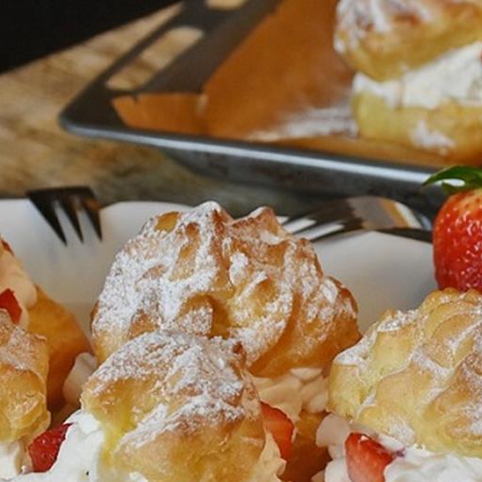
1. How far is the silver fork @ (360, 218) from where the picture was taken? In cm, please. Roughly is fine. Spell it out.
Sixty centimetres
